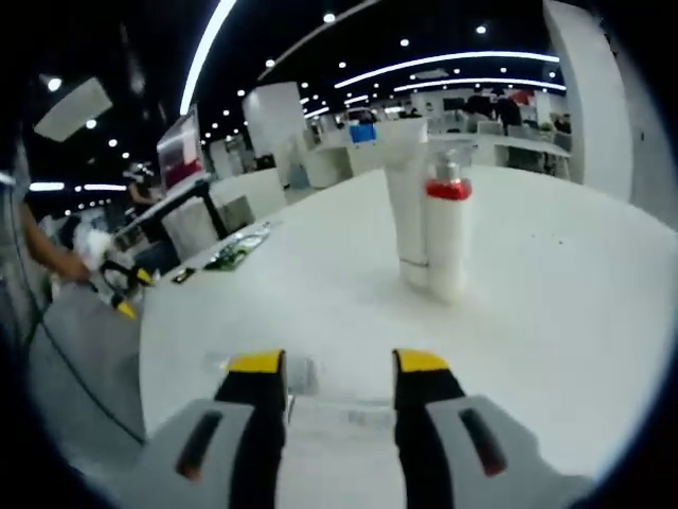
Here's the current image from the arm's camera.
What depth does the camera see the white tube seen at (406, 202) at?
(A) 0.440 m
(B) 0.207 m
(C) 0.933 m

(B)

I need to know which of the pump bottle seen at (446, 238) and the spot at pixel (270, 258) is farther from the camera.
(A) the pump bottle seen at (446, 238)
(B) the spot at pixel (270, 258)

(B)

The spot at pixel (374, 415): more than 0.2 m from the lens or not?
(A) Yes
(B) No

(B)

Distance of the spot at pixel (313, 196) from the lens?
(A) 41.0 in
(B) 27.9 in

(B)

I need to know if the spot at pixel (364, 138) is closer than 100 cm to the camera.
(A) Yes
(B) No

(B)

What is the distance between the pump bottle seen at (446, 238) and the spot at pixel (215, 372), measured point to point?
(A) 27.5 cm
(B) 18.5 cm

(A)

